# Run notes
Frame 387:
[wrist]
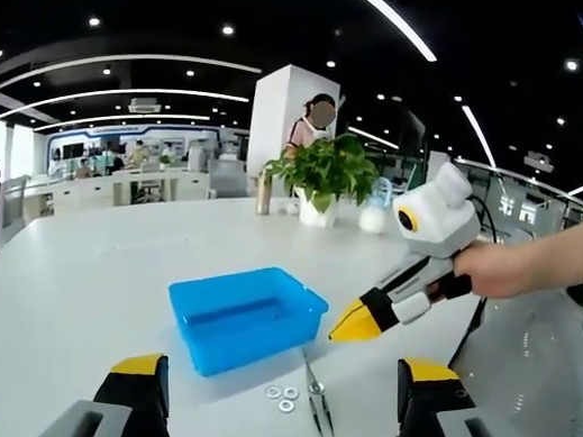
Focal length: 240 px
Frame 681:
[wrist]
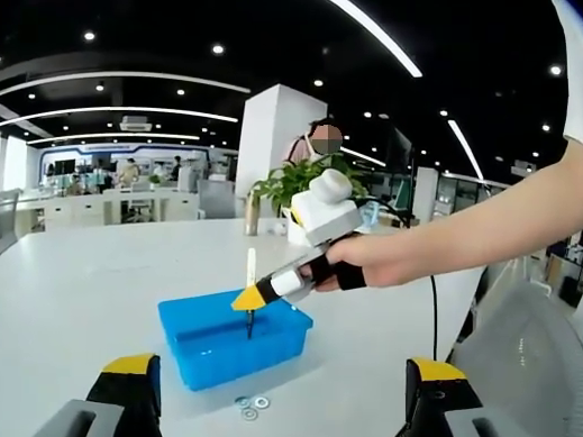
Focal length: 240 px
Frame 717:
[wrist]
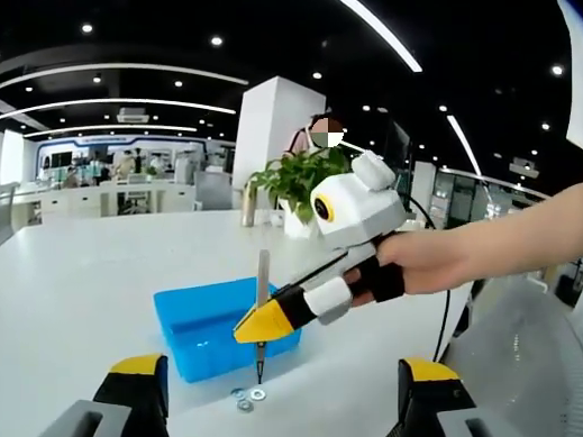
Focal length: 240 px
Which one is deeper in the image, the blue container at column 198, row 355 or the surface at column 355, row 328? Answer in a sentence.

Comparing how far the surface at column 355, row 328 and the blue container at column 198, row 355 are from the camera, the farther is the surface at column 355, row 328.

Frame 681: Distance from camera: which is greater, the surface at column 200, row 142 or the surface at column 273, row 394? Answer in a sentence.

Between the surface at column 200, row 142 and the surface at column 273, row 394, the greater distance from the camera belongs to the surface at column 200, row 142.

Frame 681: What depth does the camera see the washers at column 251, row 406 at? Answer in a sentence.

The washers at column 251, row 406 have a depth from the camera of 7 inches.

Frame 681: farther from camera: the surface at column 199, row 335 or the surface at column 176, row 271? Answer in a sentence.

Between the surface at column 176, row 271 and the surface at column 199, row 335, the one that lies farther from the camera is the surface at column 176, row 271.

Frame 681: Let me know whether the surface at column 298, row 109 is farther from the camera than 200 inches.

nope

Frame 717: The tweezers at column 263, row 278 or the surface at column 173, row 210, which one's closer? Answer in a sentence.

Depth-wise, of the surface at column 173, row 210 and the tweezers at column 263, row 278, the nearer is the tweezers at column 263, row 278.

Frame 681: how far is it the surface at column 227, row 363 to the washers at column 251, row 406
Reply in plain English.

Straight-line distance, the surface at column 227, row 363 to the washers at column 251, row 406: 2 inches.

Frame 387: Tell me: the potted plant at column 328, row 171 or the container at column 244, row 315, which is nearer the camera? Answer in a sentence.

Comparing how far the potted plant at column 328, row 171 and the container at column 244, row 315 are from the camera, the nearer is the container.

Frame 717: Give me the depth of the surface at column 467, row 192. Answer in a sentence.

The surface at column 467, row 192 sits 176 inches from the camera.

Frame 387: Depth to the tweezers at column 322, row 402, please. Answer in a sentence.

The scene depth at the tweezers at column 322, row 402 is 7 inches.

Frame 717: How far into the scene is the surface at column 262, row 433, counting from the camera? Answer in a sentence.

In camera coordinates, the surface at column 262, row 433 has a depth of 6 inches.

